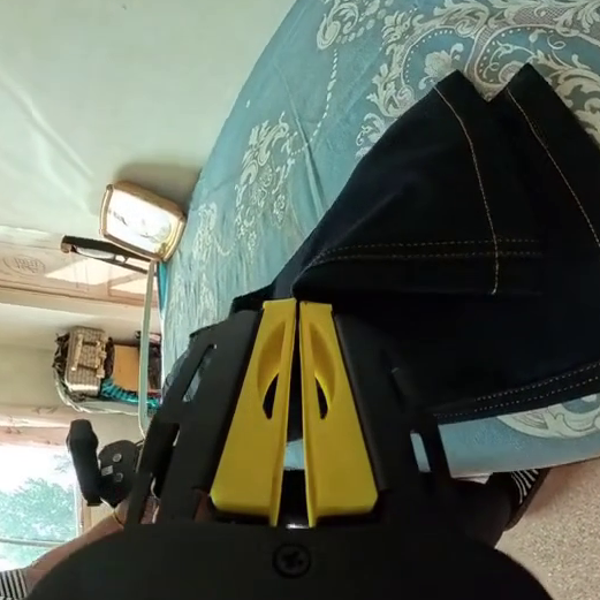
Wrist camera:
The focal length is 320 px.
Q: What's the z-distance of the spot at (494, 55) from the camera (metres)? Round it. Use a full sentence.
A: Seen from the camera, the spot at (494, 55) lies at a depth of 0.2 meters.
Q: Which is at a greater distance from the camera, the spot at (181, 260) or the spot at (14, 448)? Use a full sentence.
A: Looking at the spot at (181, 260) and the spot at (14, 448), the one further back is the spot at (14, 448).
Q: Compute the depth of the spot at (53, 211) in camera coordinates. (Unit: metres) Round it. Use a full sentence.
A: The distance from the camera to the spot at (53, 211) comes out to 1.2 meters.
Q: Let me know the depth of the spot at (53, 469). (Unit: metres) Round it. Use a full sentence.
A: Seen from the camera, the spot at (53, 469) lies at a depth of 2.6 meters.
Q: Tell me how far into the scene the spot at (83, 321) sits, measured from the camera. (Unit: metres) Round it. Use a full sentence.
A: The distance from the camera to the spot at (83, 321) is 2.4 meters.
